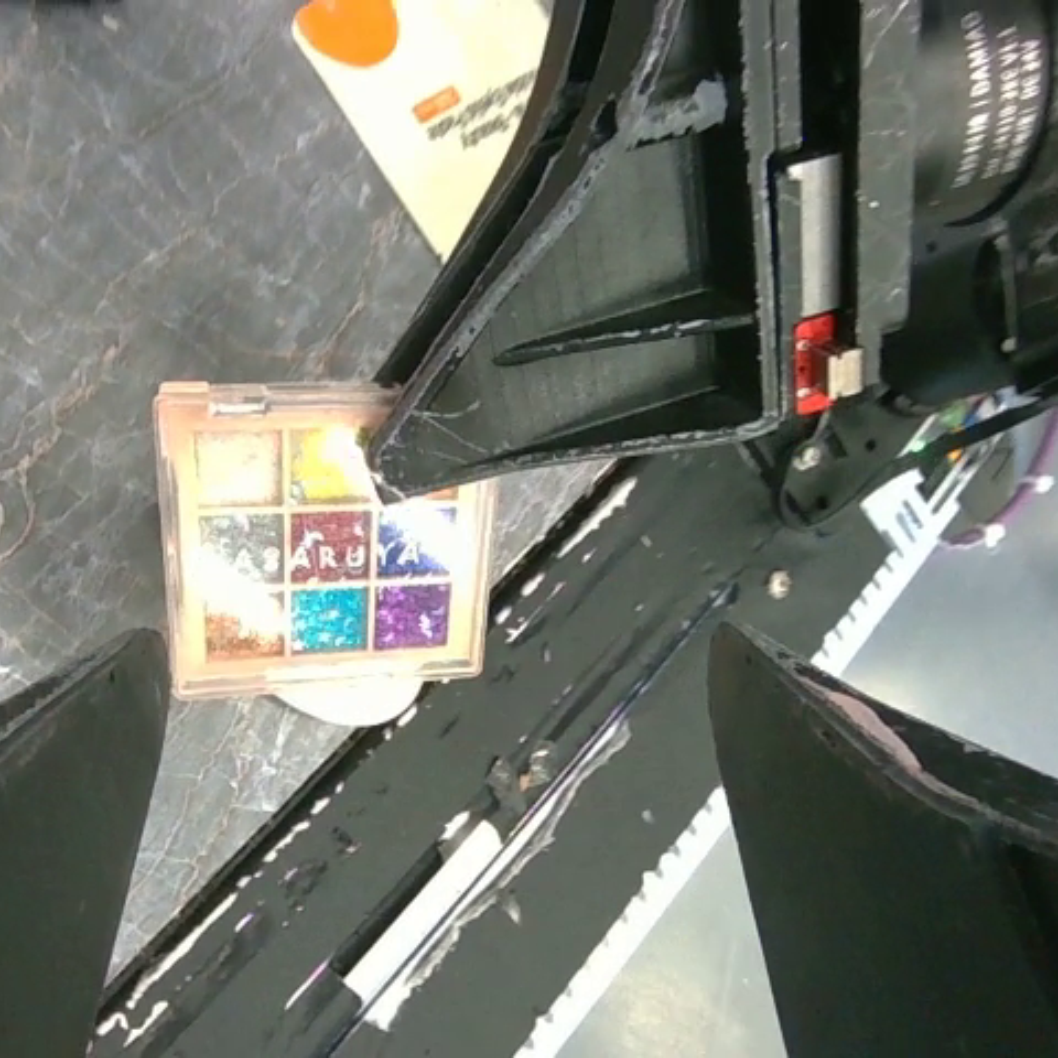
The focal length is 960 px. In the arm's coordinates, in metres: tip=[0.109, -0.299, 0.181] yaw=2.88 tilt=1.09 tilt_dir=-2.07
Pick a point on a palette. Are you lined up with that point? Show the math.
Palette: pixel (327, 560)
Spot straight below the gripper: (300, 661)
Error right in the picture ≈ 0.002 m
Error up in the picture ≈ 0.021 m
Picture right, in the arm's axes = (cos(yaw), sin(yaw)) = (cos(2.88), sin(2.88)) = (-0.966, 0.259)
Picture up, in the arm's axes = (-sin(yaw), cos(yaw)) = (-0.259, -0.966)
Move = error right * picture right + error up * picture up = 0.002 * (-0.966, 0.259) + 0.021 * (-0.259, -0.966) = (-0.007, -0.020) m
Goal = tip + move = (0.109, -0.299) + (-0.007, -0.020) = (0.102, -0.319) m
Length of the move = sqrt((-0.007)^2 + (-0.020)^2) = 0.021 m
Lined up (within 0.02 m)? 0.021 >= 0.02, so no
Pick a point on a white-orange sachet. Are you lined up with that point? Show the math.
White-orange sachet: pixel (426, 89)
Spot straight below the gripper: (300, 661)
Error right in the picture ≈ 0.064 m
Error up in the picture ≈ 0.209 m
Picture right, in the arm's axes = (cos(yaw), sin(yaw)) = (cos(2.88), sin(2.88)) = (-0.966, 0.259)
Picture up, in the arm's axes = (-sin(yaw), cos(yaw)) = (-0.259, -0.966)
Move = error right * picture right + error up * picture up = 0.064 * (-0.966, 0.259) + 0.209 * (-0.259, -0.966) = (-0.116, -0.185) m
Goal = tip + move = (0.109, -0.299) + (-0.116, -0.185) = (-0.007, -0.484) m
Length of the move = sqrt((-0.116)^2 + (-0.185)^2) = 0.218 m
Lined up (within 0.02 m)? 0.218 >= 0.02, so no
